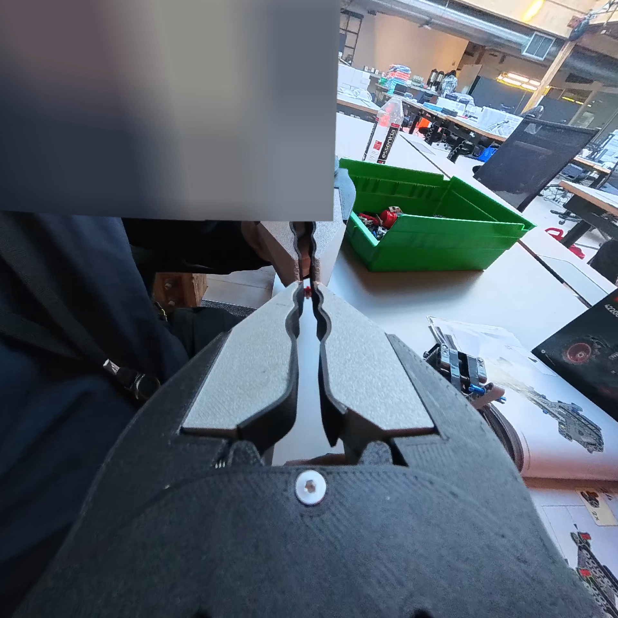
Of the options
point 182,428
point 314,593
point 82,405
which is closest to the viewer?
point 314,593

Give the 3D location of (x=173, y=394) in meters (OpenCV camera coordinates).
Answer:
(-0.038, 0.024, 0.072)

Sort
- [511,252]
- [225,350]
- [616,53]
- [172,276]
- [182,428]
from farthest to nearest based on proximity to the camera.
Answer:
[616,53], [172,276], [511,252], [225,350], [182,428]

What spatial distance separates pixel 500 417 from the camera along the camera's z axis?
0.773ft

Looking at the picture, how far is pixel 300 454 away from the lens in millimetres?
204

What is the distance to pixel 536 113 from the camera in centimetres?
427.6

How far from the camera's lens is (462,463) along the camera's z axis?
58 mm

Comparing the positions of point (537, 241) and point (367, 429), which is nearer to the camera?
point (367, 429)

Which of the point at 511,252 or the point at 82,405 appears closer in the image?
the point at 82,405

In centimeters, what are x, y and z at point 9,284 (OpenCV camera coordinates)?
(-20.4, -1.7, 17.7)

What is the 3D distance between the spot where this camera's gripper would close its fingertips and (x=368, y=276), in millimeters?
269

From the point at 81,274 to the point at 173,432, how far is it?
22.3cm

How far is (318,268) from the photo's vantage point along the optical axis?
158mm

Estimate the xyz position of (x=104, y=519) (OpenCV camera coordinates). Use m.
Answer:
(-0.038, 0.039, 0.049)

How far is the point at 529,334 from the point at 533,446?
23.3 cm

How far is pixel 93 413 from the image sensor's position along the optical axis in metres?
0.217

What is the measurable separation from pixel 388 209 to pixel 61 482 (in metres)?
0.608

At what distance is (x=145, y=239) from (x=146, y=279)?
130 mm

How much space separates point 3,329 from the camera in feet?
0.554

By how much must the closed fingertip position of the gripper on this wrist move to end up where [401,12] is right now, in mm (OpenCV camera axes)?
(1765, -5648, 4791)

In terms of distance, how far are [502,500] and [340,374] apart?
0.044m

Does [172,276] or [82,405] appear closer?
[82,405]

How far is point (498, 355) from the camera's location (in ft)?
1.061

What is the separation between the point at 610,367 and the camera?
0.904 ft

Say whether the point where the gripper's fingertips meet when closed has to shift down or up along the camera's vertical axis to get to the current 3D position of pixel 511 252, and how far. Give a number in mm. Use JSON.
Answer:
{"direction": "up", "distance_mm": 116}

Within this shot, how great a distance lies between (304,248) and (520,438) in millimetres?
239

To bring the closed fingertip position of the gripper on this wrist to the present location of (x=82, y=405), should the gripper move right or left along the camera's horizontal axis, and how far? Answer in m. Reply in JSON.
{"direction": "left", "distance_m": 0.184}
